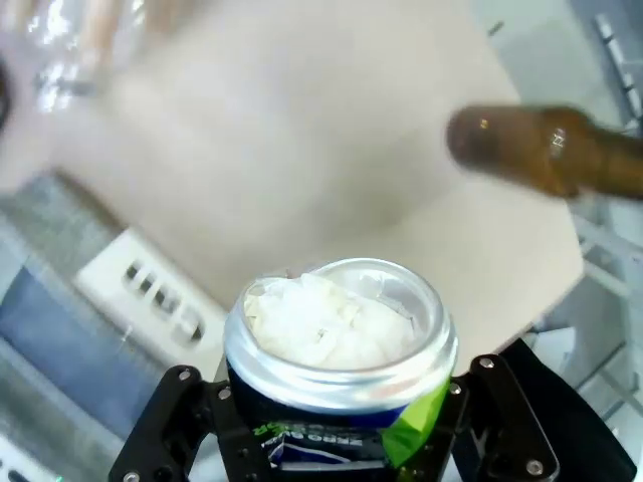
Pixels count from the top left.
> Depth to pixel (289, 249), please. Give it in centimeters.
Around 26.5 cm
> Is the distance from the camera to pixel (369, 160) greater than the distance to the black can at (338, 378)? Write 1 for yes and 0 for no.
1
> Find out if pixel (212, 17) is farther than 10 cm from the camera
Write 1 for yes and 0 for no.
1
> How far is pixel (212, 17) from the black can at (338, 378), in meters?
Around 0.231 m
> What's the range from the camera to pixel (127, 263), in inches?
Around 8.3 in
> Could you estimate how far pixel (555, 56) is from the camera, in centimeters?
Around 100.7 cm
